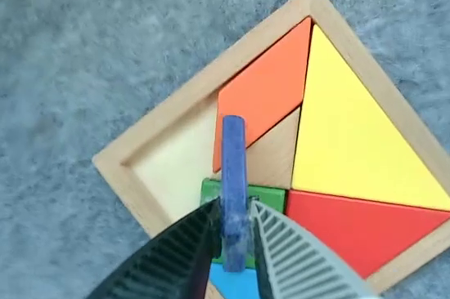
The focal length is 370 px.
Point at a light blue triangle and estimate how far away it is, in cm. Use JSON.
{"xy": [236, 289], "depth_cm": 16.2}
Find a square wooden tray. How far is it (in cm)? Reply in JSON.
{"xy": [155, 129], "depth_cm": 16.0}
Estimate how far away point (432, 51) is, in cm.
15.6
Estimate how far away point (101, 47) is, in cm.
16.7
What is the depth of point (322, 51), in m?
0.15
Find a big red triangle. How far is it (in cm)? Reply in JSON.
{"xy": [363, 224], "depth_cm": 15.5}
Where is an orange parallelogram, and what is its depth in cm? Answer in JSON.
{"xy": [265, 84], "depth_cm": 15.4}
